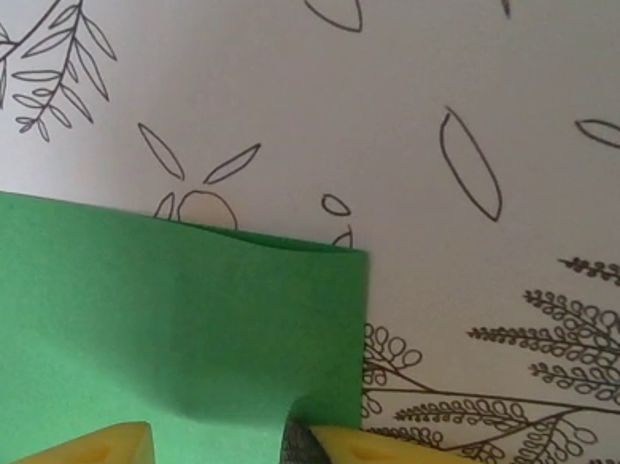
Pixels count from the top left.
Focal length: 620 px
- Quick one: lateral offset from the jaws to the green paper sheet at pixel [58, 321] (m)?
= 0.030 to the left
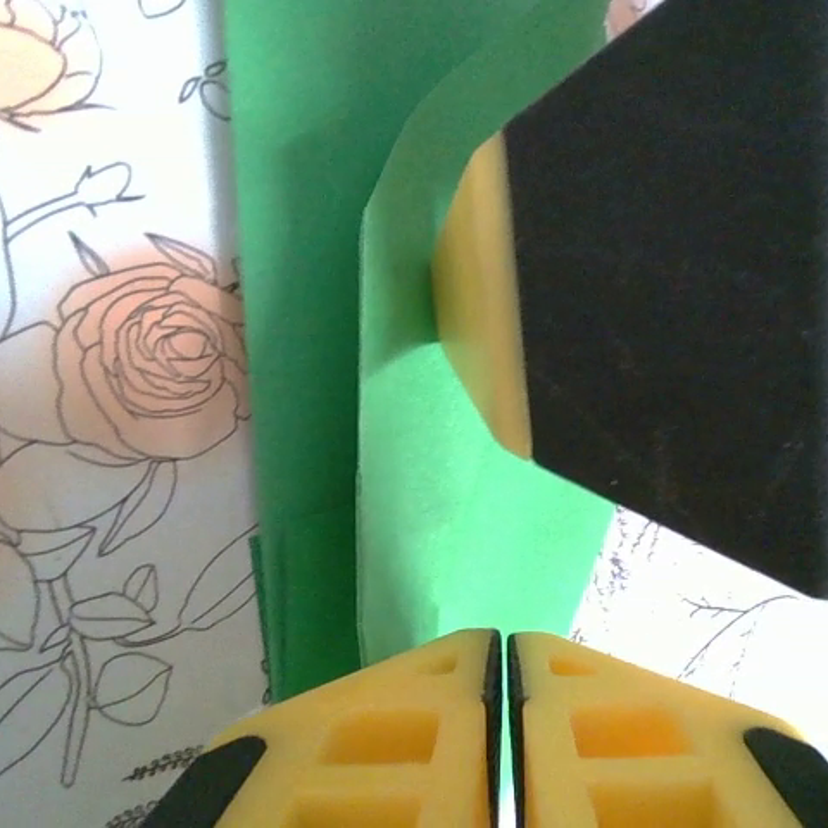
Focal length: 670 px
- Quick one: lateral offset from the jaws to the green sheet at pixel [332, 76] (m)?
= 0.027 to the left
